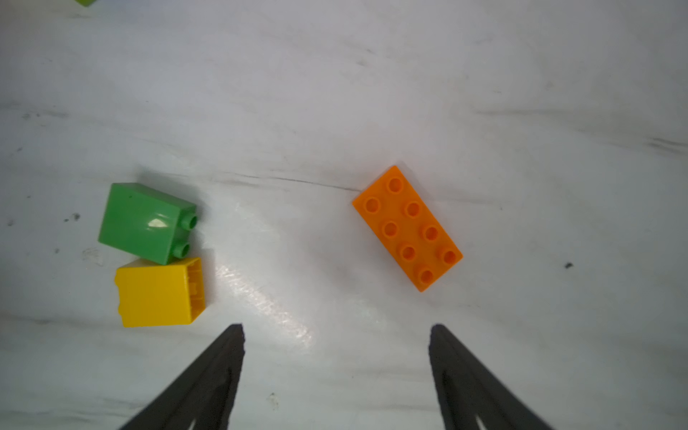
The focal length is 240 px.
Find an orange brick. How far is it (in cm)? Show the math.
Position in the image: (390, 206)
Opposite edges: (373, 183), (442, 274)
Span in pixels = √((442 - 373)² + (274 - 183)²) = 114 px
Physical span ≈ 6.3 cm
Distance from the camera = focal length × physical span / span in pixels = 240 × 6.3 / 114 = 13.3 cm
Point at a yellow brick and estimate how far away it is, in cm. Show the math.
Position in the image: (161, 291)
Opposite edges: (158, 265), (161, 325)
Span in pixels = √((161 - 158)² + (325 - 265)²) = 60 px
Physical span ≈ 3.2 cm
Distance from the camera = focal length × physical span / span in pixels = 240 × 3.2 / 60 = 12.8 cm
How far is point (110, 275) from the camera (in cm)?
14.6
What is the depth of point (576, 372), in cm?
15.4
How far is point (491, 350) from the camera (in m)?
0.152
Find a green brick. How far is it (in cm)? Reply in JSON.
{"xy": [149, 220], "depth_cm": 12.9}
